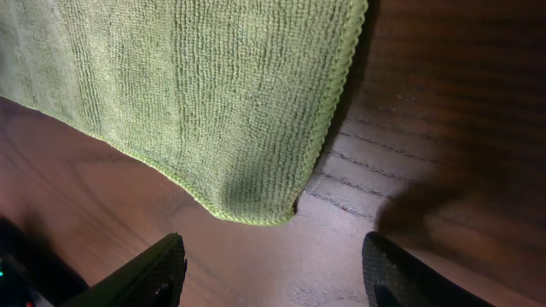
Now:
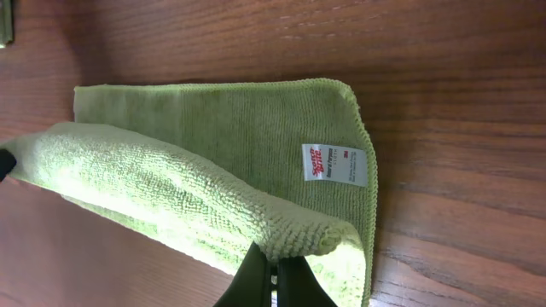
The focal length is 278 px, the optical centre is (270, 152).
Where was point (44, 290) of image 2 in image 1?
out of view
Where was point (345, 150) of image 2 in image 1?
out of view
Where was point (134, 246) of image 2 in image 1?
out of view
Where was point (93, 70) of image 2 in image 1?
out of view
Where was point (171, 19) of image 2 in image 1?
out of view
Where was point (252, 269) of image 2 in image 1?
on the gripper
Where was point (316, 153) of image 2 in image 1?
out of view
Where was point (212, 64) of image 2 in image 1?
out of view
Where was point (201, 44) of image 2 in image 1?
out of view
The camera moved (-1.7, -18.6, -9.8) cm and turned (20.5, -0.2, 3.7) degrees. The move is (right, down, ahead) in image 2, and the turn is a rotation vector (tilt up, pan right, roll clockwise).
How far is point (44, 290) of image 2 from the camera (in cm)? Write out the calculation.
Same point in image 1: out of view, so can't triangulate
Estimated depth ≈ 37.4 cm
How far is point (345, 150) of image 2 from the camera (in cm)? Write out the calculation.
Same point in image 1: out of view, so can't triangulate
Estimated depth ≈ 15.5 cm
